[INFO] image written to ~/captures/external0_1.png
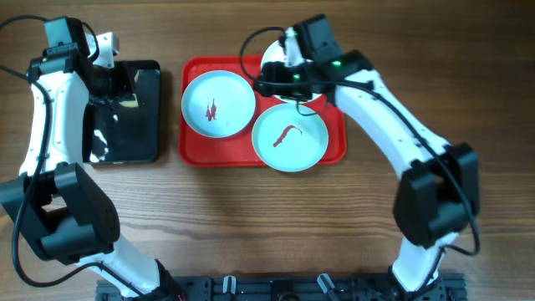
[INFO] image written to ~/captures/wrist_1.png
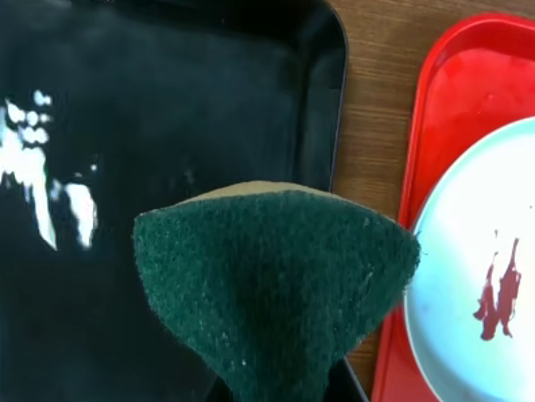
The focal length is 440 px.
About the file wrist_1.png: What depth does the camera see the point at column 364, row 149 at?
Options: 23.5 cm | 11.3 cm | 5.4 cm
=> 23.5 cm
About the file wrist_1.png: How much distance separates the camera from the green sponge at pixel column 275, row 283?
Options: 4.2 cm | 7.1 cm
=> 7.1 cm
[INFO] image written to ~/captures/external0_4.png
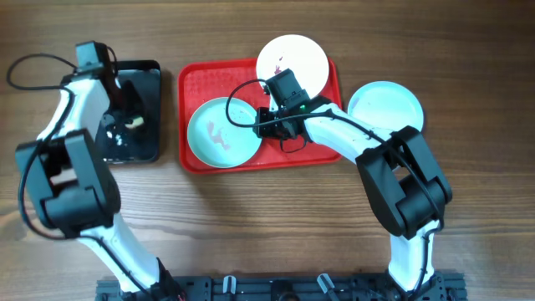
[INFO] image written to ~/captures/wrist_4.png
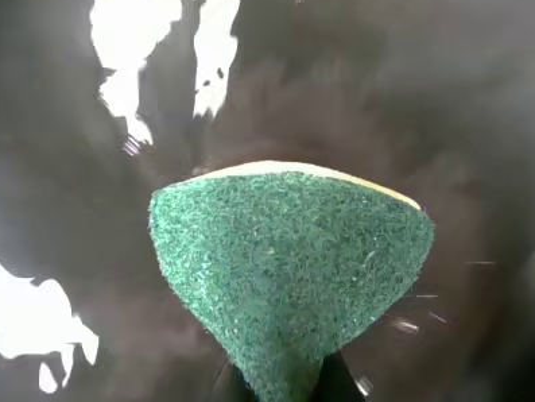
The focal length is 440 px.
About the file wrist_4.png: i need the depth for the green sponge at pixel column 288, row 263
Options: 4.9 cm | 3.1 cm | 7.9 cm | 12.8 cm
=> 7.9 cm
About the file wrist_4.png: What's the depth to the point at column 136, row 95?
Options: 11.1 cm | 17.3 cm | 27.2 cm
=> 11.1 cm
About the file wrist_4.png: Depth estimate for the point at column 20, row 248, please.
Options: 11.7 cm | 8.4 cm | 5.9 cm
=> 11.7 cm
